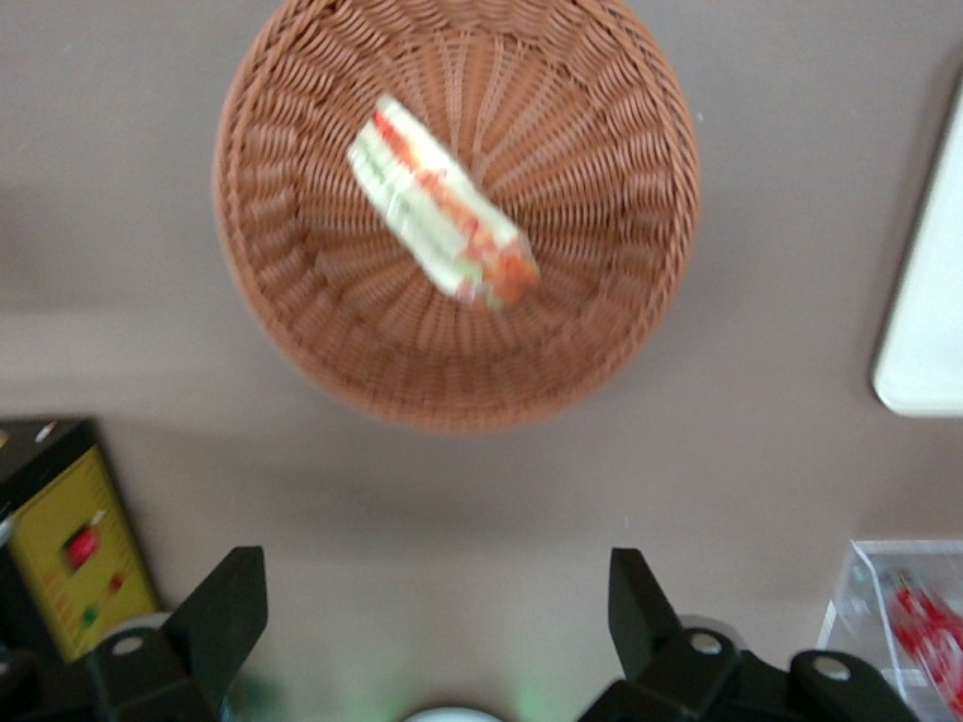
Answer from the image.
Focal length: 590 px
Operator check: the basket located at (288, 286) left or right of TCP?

left

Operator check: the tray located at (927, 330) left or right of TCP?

right

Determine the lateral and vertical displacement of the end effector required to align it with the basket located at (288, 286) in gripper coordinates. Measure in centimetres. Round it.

left by 12 centimetres, then up by 7 centimetres

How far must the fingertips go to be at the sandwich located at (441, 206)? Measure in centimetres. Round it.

20 centimetres

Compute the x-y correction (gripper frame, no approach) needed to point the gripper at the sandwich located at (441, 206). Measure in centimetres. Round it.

left by 1 centimetre / up by 11 centimetres

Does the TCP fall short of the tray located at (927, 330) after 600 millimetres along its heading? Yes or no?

no

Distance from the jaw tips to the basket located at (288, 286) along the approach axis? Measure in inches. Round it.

10 inches

